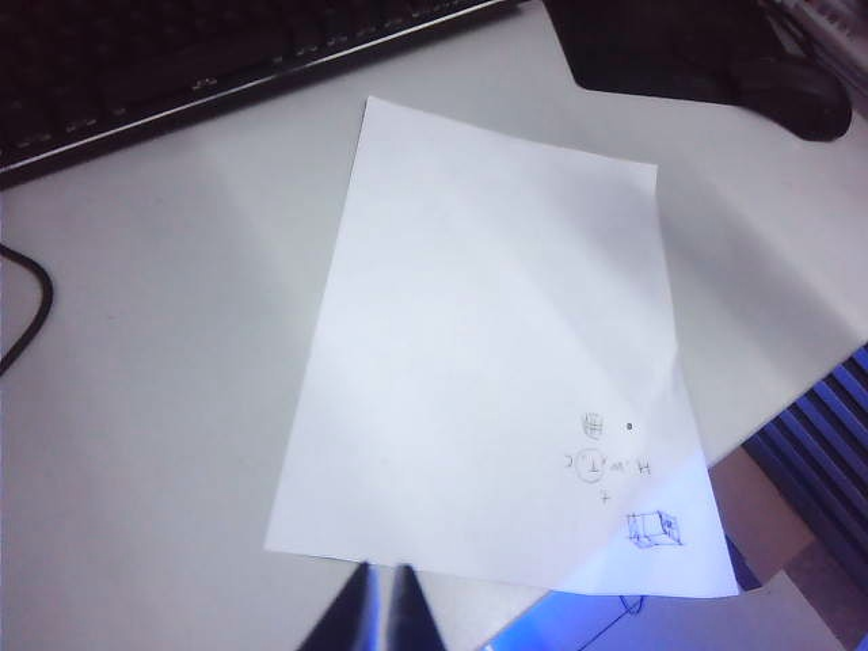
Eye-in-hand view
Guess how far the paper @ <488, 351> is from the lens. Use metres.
0.335 metres
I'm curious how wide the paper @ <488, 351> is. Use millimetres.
212 millimetres
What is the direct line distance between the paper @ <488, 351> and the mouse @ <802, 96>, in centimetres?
37.7 centimetres
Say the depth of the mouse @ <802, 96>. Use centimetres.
50.6 centimetres
